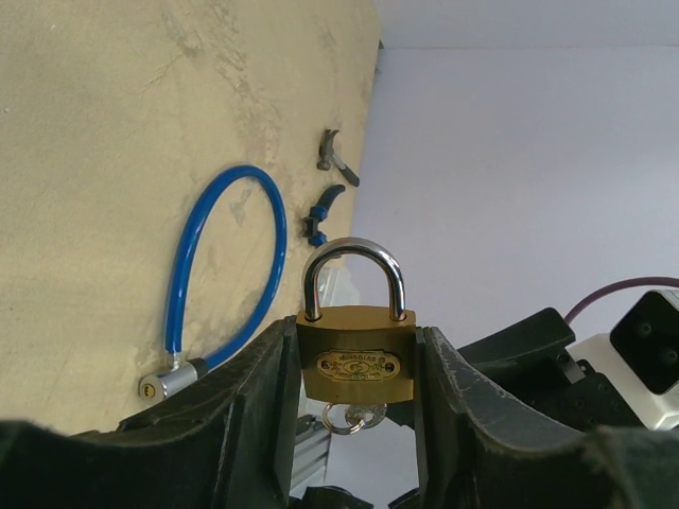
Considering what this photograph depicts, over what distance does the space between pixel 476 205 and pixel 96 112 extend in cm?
63.0

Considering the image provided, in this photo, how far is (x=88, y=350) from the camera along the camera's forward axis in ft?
1.059

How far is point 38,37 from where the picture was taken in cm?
26.9

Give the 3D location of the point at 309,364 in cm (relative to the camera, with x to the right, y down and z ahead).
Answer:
(-0.9, 3.3, 13.7)

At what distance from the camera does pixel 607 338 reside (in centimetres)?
23.7

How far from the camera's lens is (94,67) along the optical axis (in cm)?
30.4

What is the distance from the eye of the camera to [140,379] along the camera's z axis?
372mm

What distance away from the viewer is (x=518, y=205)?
77.1cm

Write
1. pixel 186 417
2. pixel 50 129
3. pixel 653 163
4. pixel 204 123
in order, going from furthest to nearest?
pixel 653 163, pixel 204 123, pixel 50 129, pixel 186 417

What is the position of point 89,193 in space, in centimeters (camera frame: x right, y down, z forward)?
(-16.1, -3.9, 31.1)

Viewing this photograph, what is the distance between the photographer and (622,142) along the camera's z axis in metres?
0.739

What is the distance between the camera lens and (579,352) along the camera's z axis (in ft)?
0.773

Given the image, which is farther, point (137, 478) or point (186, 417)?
point (186, 417)

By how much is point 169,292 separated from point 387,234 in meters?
0.503

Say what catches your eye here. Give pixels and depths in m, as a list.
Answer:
- shut brass padlock (355, 366): 0.134 m

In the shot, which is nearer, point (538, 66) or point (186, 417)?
point (186, 417)

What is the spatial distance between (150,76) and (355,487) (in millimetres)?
707

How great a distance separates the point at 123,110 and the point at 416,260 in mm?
568
